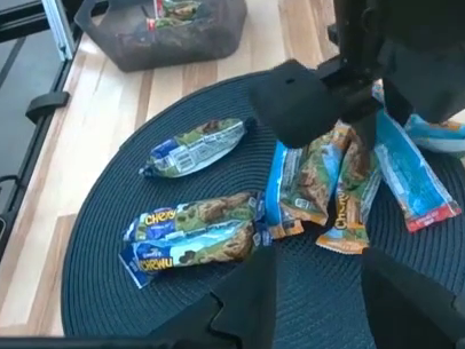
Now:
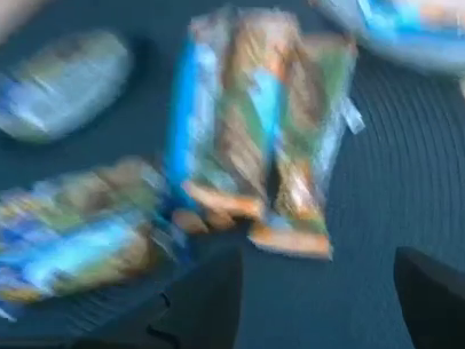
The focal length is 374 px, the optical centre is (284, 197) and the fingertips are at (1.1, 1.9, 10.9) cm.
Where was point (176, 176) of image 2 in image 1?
[270, 203]
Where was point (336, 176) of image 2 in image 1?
[375, 212]
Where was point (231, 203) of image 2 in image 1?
[307, 217]
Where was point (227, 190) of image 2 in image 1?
[305, 209]
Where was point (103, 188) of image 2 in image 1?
[222, 206]
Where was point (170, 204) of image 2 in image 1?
[263, 218]
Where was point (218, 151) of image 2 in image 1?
[300, 188]
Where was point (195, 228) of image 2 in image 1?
[278, 233]
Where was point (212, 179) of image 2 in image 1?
[295, 202]
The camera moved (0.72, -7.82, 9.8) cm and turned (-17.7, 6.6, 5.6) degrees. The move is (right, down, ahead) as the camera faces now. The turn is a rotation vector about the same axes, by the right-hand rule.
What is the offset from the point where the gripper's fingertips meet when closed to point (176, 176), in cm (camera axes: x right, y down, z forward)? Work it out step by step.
Match in image 1: (270, 203)
Lens distortion: small
Without the rotation = (270, 203) rotated by (17.7, -6.6, -5.6) degrees = (219, 87)
Shift in y = 87 - 176 = -89 px
Pixels from centre = 87 - 197 = -110 px
Depth = (focal length * move down - pixels from centre * move ahead) / shift = (374 * (-7.82) - (-110) * 9.8) / (-89) = (-2924.68 - (-1078)) / (-89) = -1846.68 / (-89) = 20.7 cm
Right of the camera = (x - centre x) * depth / focal length = (176 - 284) * 20.7 / 374 = -6.0 cm
Down from the camera = (y - centre y) * depth / focal length = (176 - 197) * 20.7 / 374 = -1.2 cm
Offset = (right, down, depth) - fingertips = (-6.0, -1.2, 20.7) - (1.1, 1.9, 10.9) = (-7.1, -3.1, 9.8) cm
Would the fingertips close on that exact spot? no
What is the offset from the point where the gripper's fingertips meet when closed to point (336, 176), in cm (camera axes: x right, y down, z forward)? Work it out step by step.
Match in image 1: (375, 212)
Lens distortion: small
Without the rotation = (375, 212) rotated by (17.7, -6.6, -5.6) degrees = (328, 88)
Shift in y = 88 - 176 = -88 px
Pixels from centre = 88 - 197 = -109 px
Depth = (focal length * move down - pixels from centre * move ahead) / shift = (374 * (-7.82) - (-109) * 9.8) / (-88) = (-2924.68 - (-1068.2)) / (-88) = -1856.48 / (-88) = 21.1 cm
Right of the camera = (x - centre x) * depth / focal length = (336 - 284) * 21.1 / 374 = 2.9 cm
Down from the camera = (y - centre y) * depth / focal length = (176 - 197) * 21.1 / 374 = -1.2 cm
Offset = (right, down, depth) - fingertips = (2.9, -1.2, 21.1) - (1.1, 1.9, 10.9) = (1.8, -3.1, 10.2) cm
Would the fingertips close on that exact spot? no
